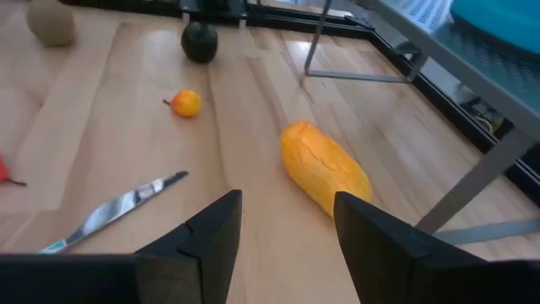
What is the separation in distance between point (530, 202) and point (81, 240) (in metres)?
0.501

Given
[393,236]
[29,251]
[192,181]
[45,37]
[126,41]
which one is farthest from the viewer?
[126,41]

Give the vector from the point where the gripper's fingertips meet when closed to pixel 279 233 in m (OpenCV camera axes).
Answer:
(0.001, 0.053, 0.137)

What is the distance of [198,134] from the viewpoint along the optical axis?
31.1 centimetres

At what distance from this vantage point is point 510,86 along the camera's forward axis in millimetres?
183

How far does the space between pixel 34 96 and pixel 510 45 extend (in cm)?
46.2

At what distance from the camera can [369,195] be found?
0.251 m

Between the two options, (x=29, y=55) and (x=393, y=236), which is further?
(x=29, y=55)

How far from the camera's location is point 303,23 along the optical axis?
584mm

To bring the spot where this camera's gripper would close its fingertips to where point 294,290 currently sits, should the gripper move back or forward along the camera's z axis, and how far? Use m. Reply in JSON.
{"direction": "forward", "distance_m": 0.105}

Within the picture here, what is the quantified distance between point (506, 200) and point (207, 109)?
1.295ft

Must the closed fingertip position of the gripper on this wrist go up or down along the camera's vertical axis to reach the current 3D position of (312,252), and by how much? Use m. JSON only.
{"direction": "down", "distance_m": 0.068}

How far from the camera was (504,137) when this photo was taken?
0.177 metres

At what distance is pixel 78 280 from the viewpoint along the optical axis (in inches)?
1.35

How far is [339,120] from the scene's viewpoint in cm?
39.0

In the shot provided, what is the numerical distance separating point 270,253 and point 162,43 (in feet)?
1.233

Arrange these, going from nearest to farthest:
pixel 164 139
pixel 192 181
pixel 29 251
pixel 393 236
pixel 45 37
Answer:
pixel 393 236 < pixel 29 251 < pixel 192 181 < pixel 164 139 < pixel 45 37

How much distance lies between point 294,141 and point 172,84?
0.201 m

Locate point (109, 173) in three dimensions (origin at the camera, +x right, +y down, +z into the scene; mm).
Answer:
(-146, 18, 252)

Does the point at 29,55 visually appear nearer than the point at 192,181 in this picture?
No

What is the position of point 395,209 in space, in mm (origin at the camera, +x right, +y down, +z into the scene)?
(138, 60, 293)

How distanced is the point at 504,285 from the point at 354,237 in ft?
0.159

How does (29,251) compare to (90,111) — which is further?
(90,111)

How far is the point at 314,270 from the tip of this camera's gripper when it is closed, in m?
0.146

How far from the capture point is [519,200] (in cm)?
34.7

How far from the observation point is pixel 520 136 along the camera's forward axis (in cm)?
16.9

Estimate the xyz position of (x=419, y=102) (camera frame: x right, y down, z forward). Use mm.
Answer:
(269, -91, 480)
